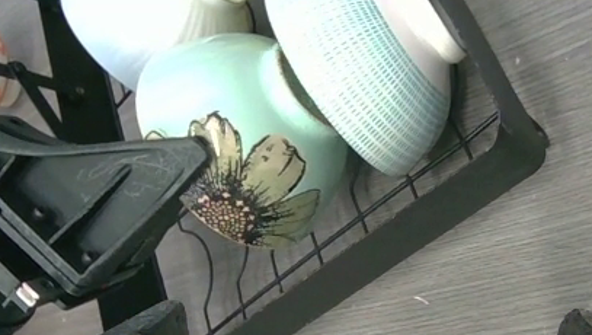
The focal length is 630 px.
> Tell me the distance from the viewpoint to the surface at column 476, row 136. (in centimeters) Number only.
32.1
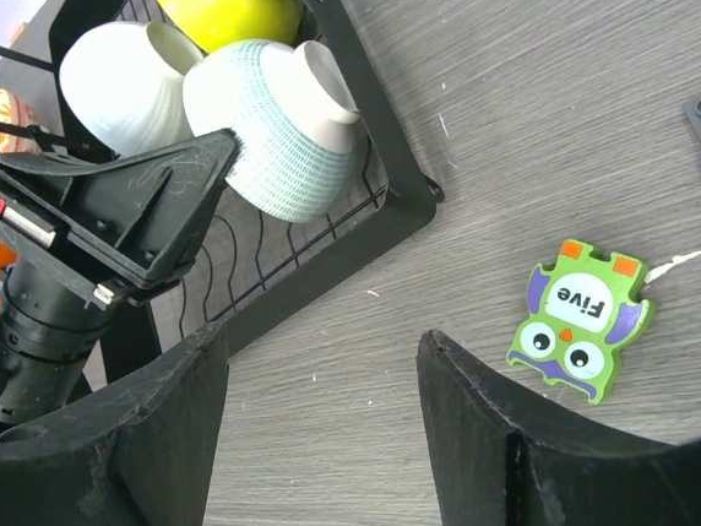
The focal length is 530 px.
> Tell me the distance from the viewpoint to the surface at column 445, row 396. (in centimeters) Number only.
11.2
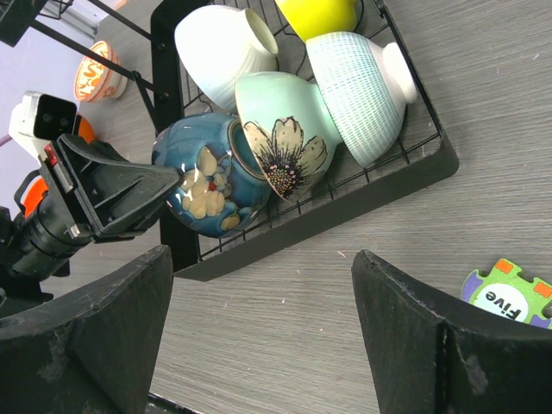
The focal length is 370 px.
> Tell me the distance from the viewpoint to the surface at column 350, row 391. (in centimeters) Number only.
30.7
